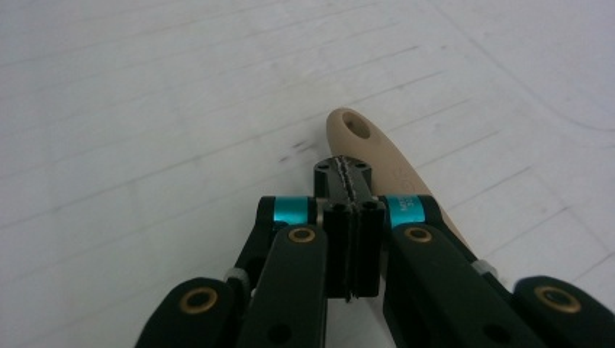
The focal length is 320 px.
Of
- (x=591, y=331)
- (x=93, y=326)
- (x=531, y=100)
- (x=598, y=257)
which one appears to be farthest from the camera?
(x=531, y=100)

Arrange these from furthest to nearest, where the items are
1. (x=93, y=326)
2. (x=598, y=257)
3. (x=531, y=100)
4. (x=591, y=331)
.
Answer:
(x=531, y=100), (x=598, y=257), (x=93, y=326), (x=591, y=331)

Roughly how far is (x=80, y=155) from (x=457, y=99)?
6.11 inches

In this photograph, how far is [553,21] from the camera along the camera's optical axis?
177 mm

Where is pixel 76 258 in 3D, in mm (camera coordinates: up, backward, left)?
(-27, -97, 72)

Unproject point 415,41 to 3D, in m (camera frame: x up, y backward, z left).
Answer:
(0.067, -0.159, -0.055)

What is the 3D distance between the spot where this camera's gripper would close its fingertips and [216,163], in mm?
44

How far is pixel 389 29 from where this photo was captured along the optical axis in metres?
0.162

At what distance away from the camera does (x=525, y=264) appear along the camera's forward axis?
106 millimetres

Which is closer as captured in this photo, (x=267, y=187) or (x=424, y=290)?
(x=424, y=290)

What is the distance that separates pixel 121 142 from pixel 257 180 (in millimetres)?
54

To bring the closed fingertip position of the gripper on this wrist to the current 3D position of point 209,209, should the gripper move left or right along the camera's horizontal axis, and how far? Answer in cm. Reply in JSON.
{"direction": "left", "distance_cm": 4.2}

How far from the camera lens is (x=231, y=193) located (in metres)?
0.111

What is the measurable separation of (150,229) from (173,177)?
0.020m

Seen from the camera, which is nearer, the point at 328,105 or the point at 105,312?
the point at 105,312

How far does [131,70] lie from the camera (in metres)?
0.137

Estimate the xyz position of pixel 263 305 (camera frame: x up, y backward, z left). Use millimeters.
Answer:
(-21, -50, 7)

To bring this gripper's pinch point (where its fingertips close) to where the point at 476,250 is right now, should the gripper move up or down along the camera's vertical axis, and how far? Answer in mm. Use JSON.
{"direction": "down", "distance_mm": 20}

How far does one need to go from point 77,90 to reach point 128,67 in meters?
0.022

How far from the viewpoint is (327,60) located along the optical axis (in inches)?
5.81

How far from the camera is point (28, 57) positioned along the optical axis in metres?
0.137

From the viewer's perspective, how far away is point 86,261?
9.7 centimetres

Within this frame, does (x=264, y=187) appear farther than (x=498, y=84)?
No

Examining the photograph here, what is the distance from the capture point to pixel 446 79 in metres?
0.147

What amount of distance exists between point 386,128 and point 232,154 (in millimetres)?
63

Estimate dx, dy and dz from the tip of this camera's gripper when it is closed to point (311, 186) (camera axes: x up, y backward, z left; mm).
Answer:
(2, -2, 7)

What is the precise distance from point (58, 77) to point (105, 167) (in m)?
0.054
